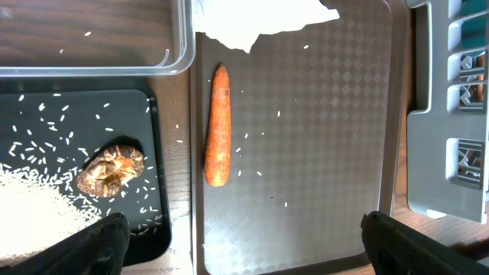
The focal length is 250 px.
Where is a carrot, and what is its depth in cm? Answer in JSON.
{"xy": [218, 149], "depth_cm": 27.6}
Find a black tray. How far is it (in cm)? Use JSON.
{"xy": [87, 92], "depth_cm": 25.0}
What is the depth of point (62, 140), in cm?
24.8
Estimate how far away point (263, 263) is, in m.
0.338
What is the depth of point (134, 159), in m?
0.257
